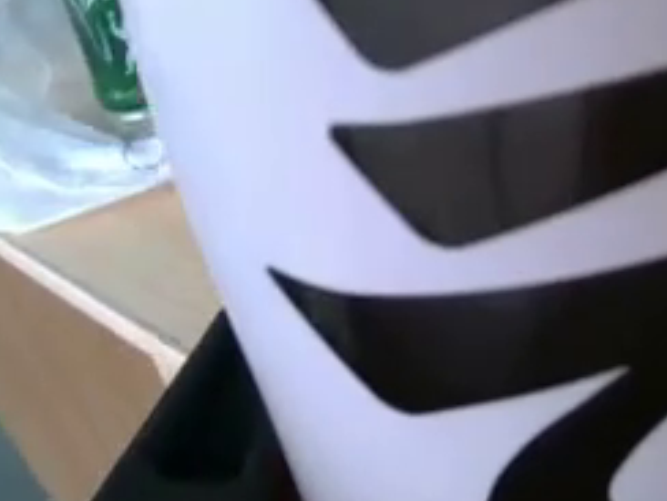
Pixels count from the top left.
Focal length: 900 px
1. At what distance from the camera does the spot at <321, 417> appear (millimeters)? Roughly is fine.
approximately 71mm
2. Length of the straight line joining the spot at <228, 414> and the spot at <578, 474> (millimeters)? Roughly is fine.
approximately 42mm
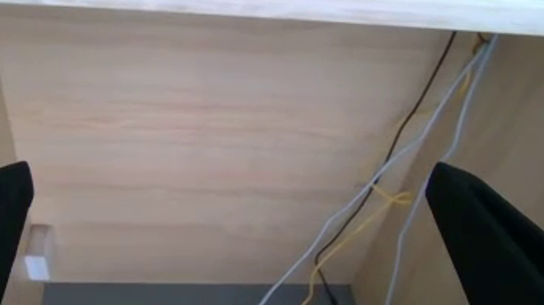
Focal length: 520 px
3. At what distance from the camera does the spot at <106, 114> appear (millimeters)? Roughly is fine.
approximately 808mm
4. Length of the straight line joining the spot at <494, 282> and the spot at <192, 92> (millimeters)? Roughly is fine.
approximately 736mm
